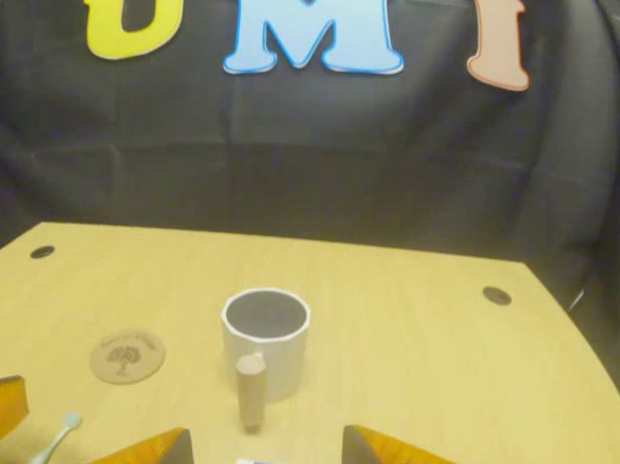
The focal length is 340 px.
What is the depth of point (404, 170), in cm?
61.5
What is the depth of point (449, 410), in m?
0.296
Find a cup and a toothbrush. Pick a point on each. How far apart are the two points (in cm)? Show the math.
Cup: pixel (266, 315), depth ≈ 34.0 cm
Toothbrush: pixel (74, 418), depth ≈ 26.0 cm
Offset across the image ≈ 21.7 cm
Depth offset = 34.0 - 26.0 = 8.0 cm
Straight-line distance = √(offset across the image² + depth offset²) = √(21.7² + 8.0²) = 23.1 cm
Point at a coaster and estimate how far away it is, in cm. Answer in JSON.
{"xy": [126, 354], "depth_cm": 34.7}
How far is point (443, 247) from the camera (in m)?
0.687
